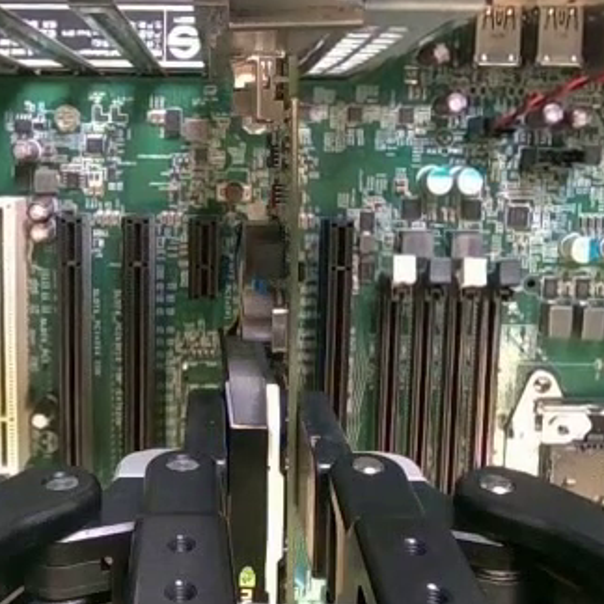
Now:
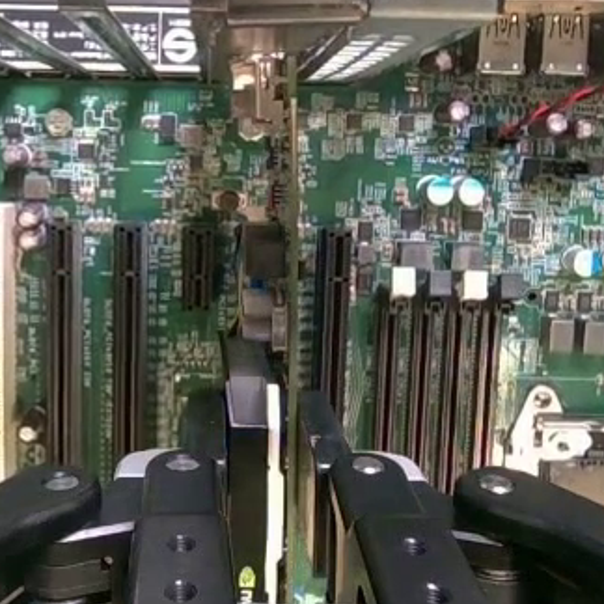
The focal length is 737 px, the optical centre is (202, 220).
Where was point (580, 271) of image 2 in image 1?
[578, 258]
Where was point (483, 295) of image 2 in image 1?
[483, 282]
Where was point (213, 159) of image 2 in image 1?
[218, 152]
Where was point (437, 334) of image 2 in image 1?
[438, 321]
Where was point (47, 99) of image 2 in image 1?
[56, 96]
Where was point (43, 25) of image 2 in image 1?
[53, 24]
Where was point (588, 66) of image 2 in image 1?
[582, 57]
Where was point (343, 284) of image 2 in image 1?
[346, 272]
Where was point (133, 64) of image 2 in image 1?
[139, 60]
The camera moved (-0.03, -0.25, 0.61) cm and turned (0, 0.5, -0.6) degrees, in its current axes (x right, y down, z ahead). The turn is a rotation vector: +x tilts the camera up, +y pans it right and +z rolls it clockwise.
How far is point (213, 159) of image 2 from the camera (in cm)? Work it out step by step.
In image 1: (218, 152)
Lens distortion: small
Without the rotation = (218, 152) rotated by (0, -0.5, 0.6) degrees = (212, 152)
Shift in y = 152 - 159 = -7 px, too small to triangulate
Depth ≈ 22.4 cm
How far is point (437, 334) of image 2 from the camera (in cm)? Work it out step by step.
In image 1: (438, 321)
Lens distortion: small
Without the rotation = (438, 321) rotated by (0, -0.5, 0.6) degrees = (430, 323)
Shift in y = 323 - 334 = -11 px
Pixels from centre = 323 - 220 = 103 px
Depth = (focal length × move down - pixels from centre × move ahead) / shift = (737 × (-0.25) - 103 × 0.61) / (-11) = (-184.25 - 62.83) / (-11) = -247.08 / (-11) = 22.5 cm
